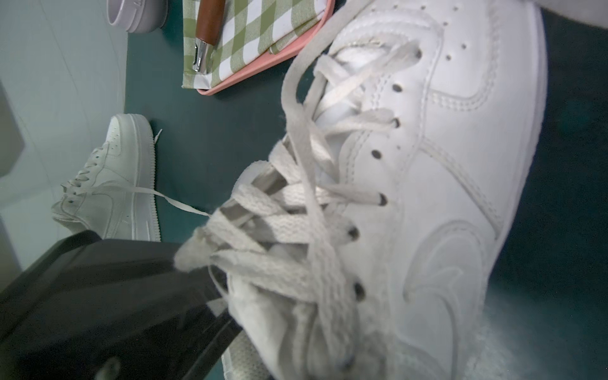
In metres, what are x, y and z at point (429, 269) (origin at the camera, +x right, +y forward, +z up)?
(0.043, 0.074, -0.027)

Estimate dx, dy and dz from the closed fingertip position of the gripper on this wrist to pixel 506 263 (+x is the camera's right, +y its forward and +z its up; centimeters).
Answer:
(10.8, 2.1, 1.2)

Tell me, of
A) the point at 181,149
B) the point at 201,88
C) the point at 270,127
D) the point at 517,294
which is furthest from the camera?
the point at 181,149

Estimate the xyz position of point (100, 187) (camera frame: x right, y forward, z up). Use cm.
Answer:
(-33.6, 34.7, 0.0)

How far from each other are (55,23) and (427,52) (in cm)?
71.8

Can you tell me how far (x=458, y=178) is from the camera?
0.080m

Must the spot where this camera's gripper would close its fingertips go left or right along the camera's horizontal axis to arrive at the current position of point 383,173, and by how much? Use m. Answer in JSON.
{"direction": "right", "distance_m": 0.027}

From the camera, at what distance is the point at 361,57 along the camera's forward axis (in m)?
0.092

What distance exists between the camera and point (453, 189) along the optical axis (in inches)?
3.14

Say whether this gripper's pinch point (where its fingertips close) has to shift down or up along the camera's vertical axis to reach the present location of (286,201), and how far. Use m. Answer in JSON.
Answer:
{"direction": "up", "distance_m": 0.046}

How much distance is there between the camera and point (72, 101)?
1.525ft

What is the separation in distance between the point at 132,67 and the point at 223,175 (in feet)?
1.488

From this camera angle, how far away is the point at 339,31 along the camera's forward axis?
0.110m

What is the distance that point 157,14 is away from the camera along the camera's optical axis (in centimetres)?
36.1

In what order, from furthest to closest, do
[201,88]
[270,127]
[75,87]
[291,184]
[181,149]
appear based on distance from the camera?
[75,87], [181,149], [201,88], [270,127], [291,184]

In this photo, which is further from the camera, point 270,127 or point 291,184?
point 270,127

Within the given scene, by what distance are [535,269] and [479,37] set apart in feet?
0.361

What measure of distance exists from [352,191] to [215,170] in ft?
0.809

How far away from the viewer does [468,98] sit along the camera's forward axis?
82mm

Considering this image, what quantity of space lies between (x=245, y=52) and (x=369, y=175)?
21.4 cm

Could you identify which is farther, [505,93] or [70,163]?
[70,163]

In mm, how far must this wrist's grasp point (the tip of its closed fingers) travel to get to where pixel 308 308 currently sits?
35

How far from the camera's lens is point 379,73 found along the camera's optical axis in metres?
0.086

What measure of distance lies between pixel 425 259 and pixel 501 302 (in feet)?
0.282

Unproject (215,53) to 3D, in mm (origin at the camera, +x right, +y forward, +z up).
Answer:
(-113, 263, 154)

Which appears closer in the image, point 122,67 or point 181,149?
point 181,149

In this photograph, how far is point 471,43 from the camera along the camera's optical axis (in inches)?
3.36
